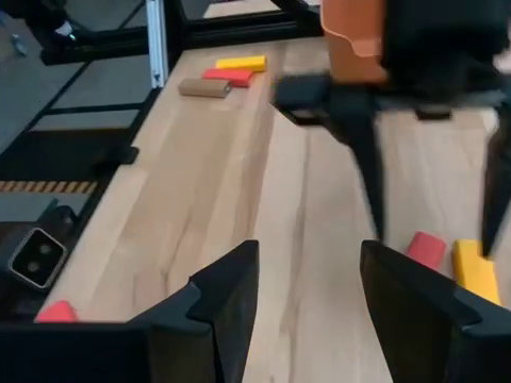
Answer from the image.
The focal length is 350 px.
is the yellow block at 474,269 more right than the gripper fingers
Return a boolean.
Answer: true
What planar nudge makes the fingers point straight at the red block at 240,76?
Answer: left: 6.9 cm, up: 4.1 cm
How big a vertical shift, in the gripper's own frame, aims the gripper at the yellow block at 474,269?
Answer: down: 8.5 cm
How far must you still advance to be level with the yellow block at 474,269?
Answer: about 12.1 cm
